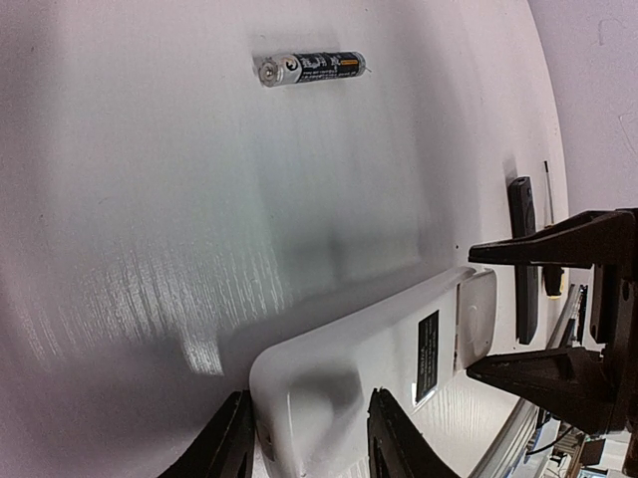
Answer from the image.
Input: The battery at (291, 69) is not as close as the black remote to which side edge of the photo, right or left?
Output: Right
Input: When the battery at (291, 69) is pulled away from the black remote, which side of the battery at (291, 69) goes first, right or left?
Output: Left
Input: Sorting objects by depth in ascending order, with depth measured from the camera, which comes last, the battery at (291, 69) or the black remote?
Output: The black remote
